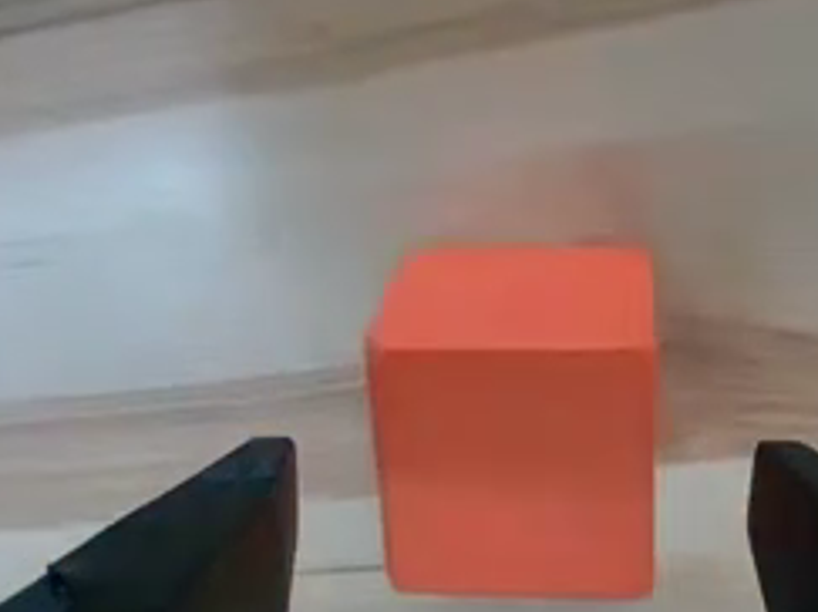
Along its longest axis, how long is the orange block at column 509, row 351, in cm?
4.1 centimeters
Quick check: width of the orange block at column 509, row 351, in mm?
29 millimeters
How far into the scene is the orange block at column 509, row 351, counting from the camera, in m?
0.111 meters
